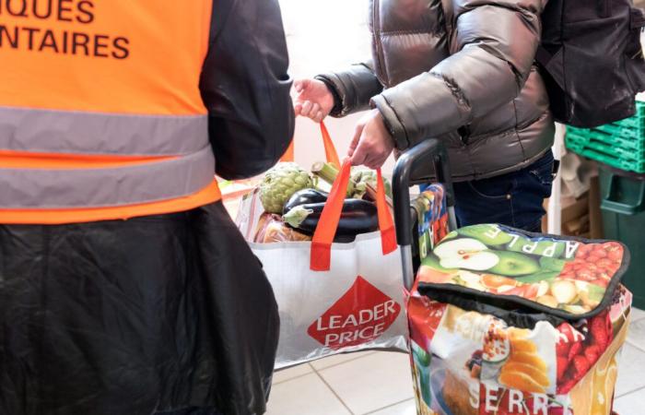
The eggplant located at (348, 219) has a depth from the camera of 214.1 centimeters.
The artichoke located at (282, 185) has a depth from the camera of 225.9 centimeters.
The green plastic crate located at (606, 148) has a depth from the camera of 290.0 centimeters.
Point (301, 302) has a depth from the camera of 210.6 centimeters.
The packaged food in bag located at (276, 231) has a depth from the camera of 214.8 centimeters.
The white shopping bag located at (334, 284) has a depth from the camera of 209.9 centimeters.
